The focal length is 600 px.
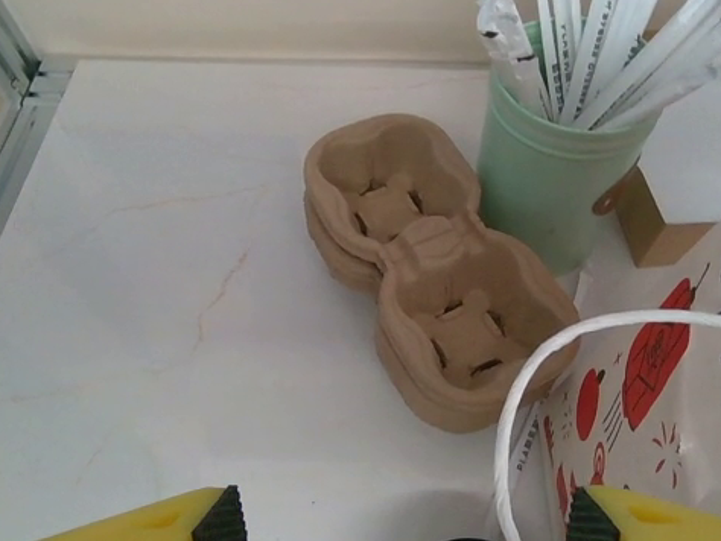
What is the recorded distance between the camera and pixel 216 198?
514 millimetres

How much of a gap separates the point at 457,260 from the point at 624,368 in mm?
138

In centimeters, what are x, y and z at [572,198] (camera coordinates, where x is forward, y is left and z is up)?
(37.6, -13.5, 4.6)

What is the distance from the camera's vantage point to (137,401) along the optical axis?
0.42 metres

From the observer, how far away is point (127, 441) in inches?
16.01

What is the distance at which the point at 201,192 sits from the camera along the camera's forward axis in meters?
0.52

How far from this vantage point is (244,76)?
593 mm

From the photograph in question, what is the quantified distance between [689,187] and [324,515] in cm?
35.5

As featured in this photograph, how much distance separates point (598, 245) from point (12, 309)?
0.46 metres

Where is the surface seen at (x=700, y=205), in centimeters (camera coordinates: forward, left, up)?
(42.7, -25.1, 4.8)

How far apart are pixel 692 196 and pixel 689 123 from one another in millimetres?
82

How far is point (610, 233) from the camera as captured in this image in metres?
0.48

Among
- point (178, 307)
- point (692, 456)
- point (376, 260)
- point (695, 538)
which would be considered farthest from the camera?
point (178, 307)

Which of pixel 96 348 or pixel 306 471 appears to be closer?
pixel 306 471

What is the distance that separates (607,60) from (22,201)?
18.65 inches

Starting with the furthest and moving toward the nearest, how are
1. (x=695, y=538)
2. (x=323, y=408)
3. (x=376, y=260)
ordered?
1. (x=323, y=408)
2. (x=376, y=260)
3. (x=695, y=538)

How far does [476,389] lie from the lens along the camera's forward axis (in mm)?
325

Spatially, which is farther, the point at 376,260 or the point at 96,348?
the point at 96,348

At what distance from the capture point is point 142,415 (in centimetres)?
41.6

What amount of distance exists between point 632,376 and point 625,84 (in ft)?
0.66

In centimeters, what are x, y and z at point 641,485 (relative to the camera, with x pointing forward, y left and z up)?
(20.7, -10.1, -7.8)

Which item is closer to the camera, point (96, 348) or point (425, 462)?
point (425, 462)

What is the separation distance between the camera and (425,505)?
0.37 meters
